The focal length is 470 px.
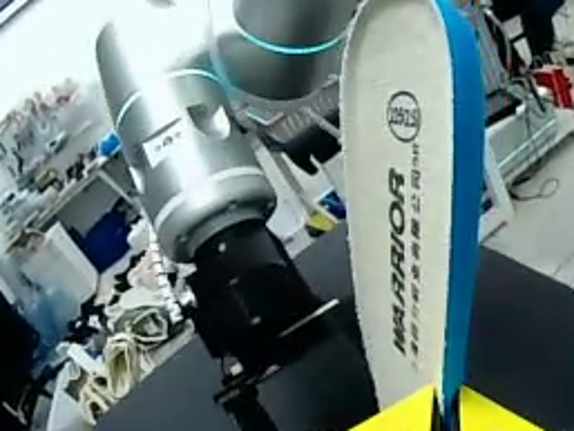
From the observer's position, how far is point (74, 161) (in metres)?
4.347

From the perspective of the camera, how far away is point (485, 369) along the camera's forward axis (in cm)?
40.1

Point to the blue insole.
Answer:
(407, 213)

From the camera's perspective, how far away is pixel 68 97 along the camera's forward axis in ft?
13.639

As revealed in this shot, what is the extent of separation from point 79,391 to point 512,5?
8.382 feet

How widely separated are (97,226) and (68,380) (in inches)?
117.06

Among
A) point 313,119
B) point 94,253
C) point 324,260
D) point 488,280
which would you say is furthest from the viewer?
point 94,253

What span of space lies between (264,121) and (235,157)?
989 millimetres

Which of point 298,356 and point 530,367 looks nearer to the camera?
point 298,356

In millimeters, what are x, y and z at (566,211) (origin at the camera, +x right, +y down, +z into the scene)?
(1026, -20, 1533)

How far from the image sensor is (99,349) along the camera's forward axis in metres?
1.453

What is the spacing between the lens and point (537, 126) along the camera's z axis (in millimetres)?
1727

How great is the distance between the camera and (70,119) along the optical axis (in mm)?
4232

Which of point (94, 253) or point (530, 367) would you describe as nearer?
point (530, 367)

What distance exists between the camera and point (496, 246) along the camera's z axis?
1.613 metres

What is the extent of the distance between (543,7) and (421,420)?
2.731 m

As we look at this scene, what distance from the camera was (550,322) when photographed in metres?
0.393

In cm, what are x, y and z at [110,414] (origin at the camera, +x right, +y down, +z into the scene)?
(-33.6, 33.2, 74.5)
